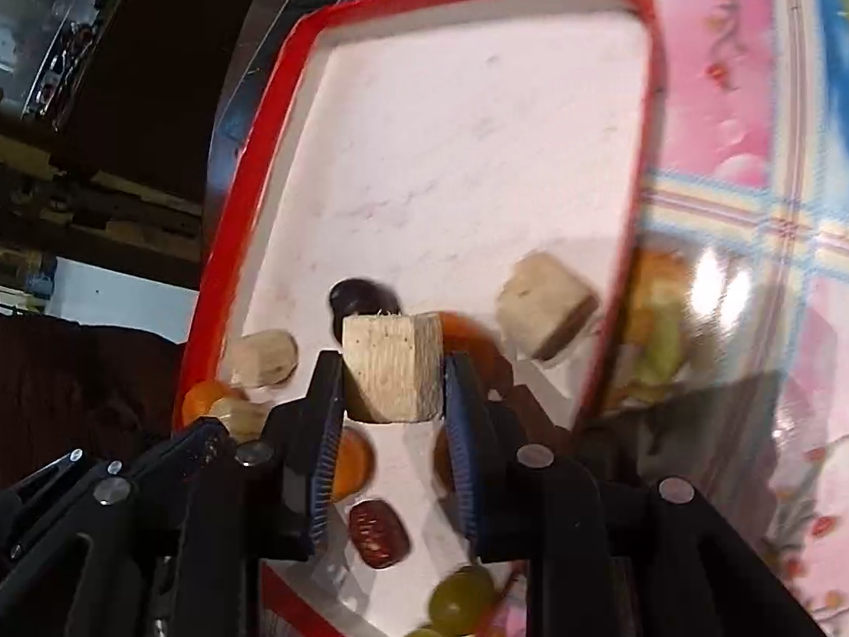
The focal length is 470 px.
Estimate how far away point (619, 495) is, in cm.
7.2
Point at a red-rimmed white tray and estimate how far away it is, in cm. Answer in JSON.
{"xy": [436, 132], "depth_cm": 20.8}
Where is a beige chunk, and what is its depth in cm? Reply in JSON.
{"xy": [393, 354], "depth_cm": 11.7}
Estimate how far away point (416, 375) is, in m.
0.115
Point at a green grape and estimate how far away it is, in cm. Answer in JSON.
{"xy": [462, 600], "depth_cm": 13.0}
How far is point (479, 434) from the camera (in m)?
0.085
